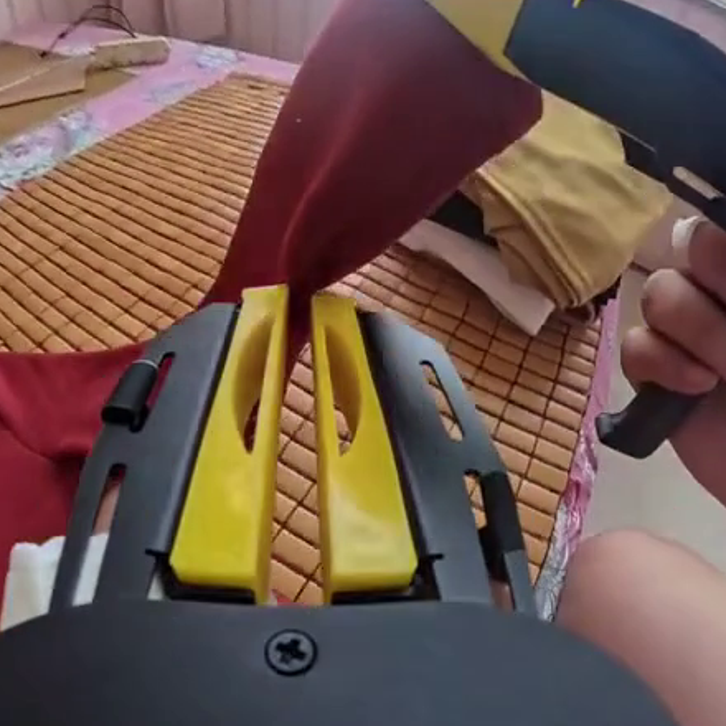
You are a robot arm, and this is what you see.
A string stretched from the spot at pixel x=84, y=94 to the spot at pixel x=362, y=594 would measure forty-four inches.
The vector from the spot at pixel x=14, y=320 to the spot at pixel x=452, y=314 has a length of twenty inches.
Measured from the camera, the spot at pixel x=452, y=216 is nineteen inches away.
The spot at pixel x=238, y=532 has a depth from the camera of three inches.
